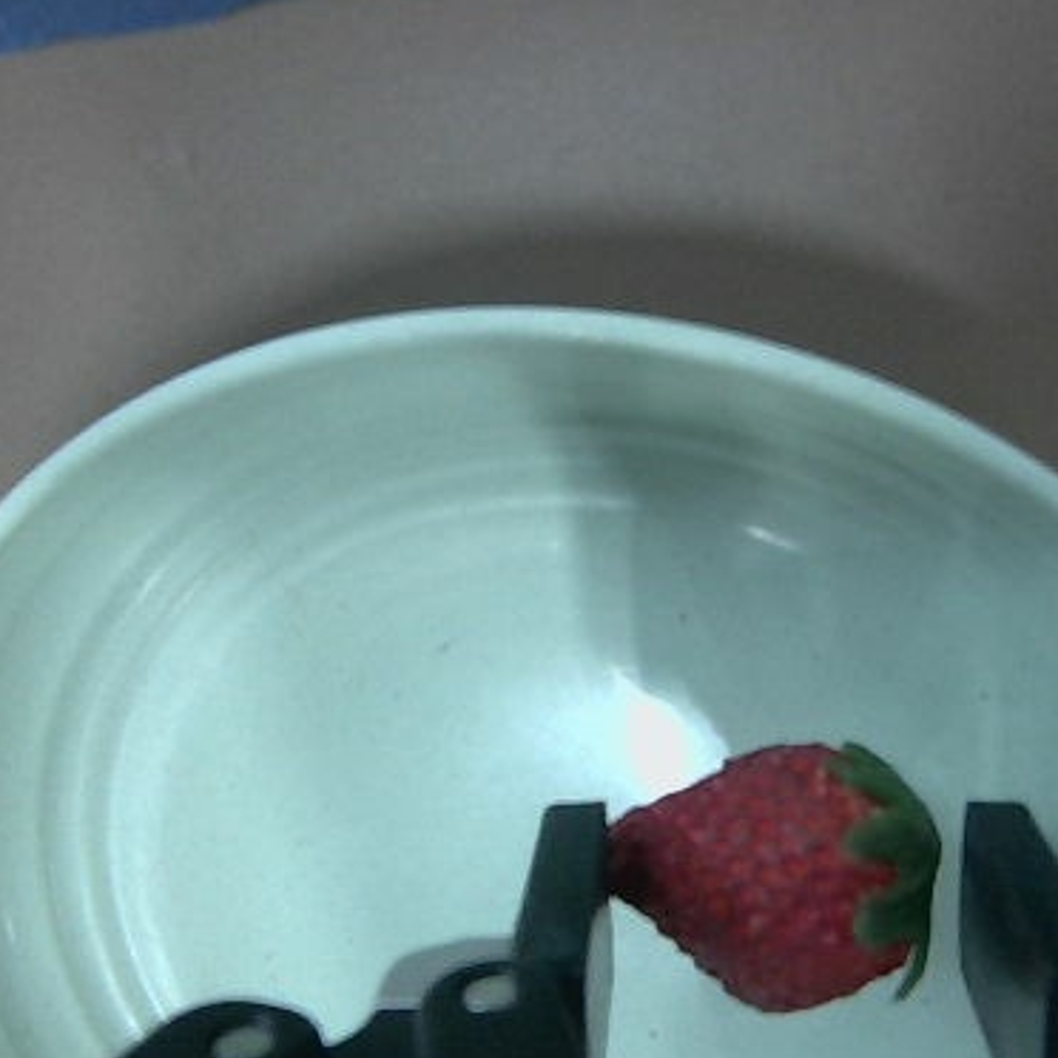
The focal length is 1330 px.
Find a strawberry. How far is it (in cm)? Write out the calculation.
Pixel: (789, 868)
Edges: (775, 746), (775, 1011)
Size in the image = 1011 - 746 = 265 px
Actual size ≈ 3.0 cm
Depth = focal length * actual size / size in the image = 1330 * 3.0 / 265 = 15.1 cm
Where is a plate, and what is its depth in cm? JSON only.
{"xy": [391, 584], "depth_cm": 17.3}
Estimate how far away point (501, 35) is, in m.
0.152
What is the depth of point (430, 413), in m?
0.153
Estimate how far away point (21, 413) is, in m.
0.179
